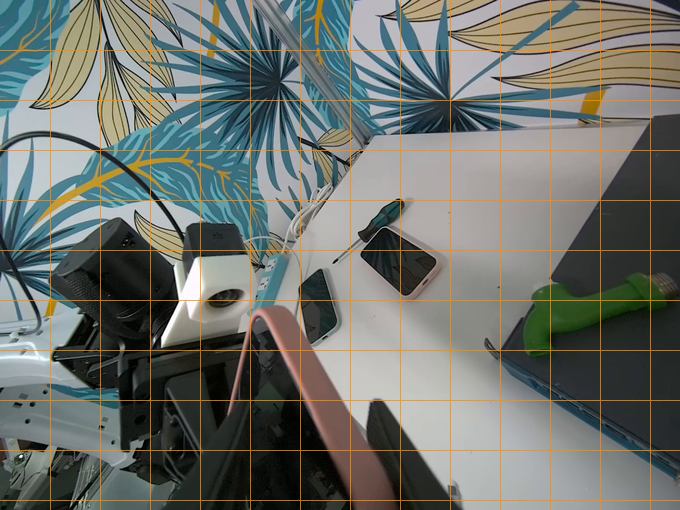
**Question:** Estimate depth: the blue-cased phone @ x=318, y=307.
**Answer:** About 55.5 cm.

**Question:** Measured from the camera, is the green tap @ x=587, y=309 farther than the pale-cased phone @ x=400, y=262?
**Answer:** No.

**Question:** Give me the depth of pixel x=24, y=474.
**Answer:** About 92.0 cm.

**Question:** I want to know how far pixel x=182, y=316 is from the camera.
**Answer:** About 16.7 cm.

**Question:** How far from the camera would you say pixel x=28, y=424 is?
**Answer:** About 33.3 cm.

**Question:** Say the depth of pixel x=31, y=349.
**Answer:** About 25.7 cm.

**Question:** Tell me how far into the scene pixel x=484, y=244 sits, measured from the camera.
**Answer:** About 42.5 cm.

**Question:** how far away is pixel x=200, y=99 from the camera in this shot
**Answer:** About 61.3 cm.

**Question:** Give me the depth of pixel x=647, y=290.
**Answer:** About 24.5 cm.

